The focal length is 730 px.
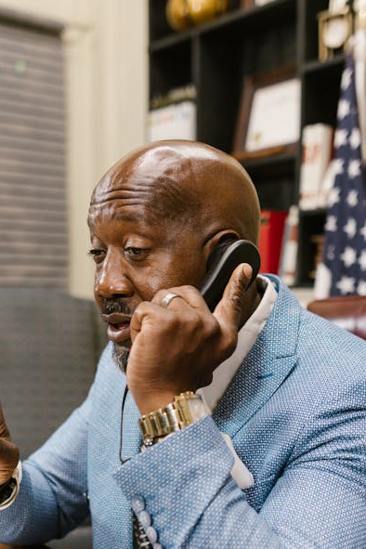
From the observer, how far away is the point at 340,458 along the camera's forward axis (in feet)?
2.94

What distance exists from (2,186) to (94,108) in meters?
0.69

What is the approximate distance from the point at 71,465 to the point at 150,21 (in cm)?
276

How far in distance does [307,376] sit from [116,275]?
0.30m

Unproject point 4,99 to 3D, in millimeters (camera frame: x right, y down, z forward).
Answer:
(-843, -811, 3552)

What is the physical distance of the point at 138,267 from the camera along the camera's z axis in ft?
3.31

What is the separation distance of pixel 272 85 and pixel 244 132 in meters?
0.22

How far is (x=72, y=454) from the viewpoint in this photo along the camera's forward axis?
1.34 meters

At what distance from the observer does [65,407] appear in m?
2.93

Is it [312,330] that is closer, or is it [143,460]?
[143,460]

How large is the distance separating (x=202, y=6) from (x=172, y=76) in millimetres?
470

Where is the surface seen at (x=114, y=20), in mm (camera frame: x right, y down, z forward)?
(-345, -1262, 3857)

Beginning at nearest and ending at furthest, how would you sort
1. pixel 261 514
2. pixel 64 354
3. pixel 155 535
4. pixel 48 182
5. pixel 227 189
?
pixel 155 535 < pixel 261 514 < pixel 227 189 < pixel 64 354 < pixel 48 182

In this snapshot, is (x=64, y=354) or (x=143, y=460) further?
(x=64, y=354)

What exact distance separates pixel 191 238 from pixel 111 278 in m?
0.12

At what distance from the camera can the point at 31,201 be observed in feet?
11.9

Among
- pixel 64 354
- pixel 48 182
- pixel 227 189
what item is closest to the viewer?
pixel 227 189

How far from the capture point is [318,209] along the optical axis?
108 inches

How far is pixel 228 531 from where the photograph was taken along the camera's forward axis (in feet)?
2.36

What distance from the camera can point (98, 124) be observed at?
12.7ft

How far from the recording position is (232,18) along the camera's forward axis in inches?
124

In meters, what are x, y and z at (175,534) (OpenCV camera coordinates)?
(-0.01, 0.27, 0.72)
